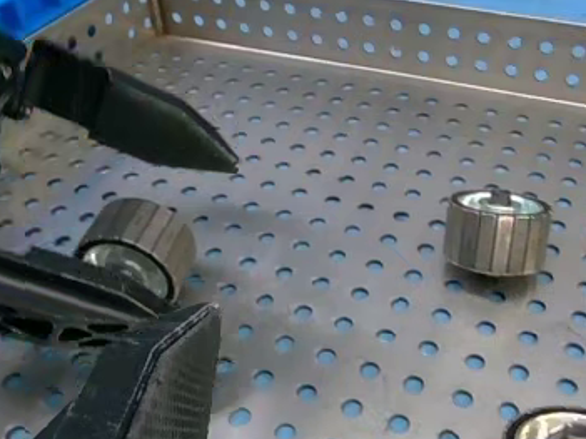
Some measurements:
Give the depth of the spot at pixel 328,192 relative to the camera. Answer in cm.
~28.3 centimeters
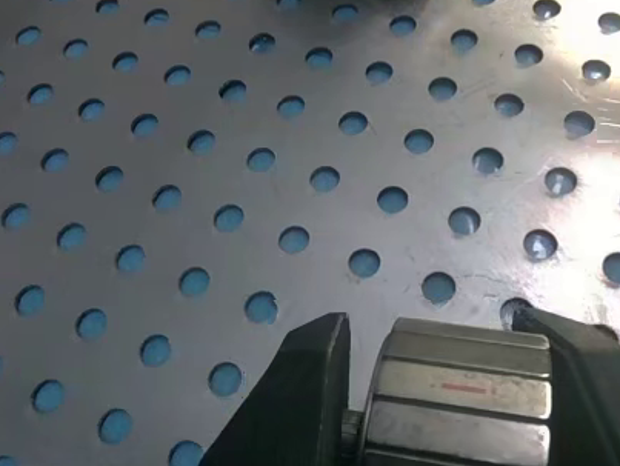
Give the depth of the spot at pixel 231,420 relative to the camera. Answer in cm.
~7.0 centimeters
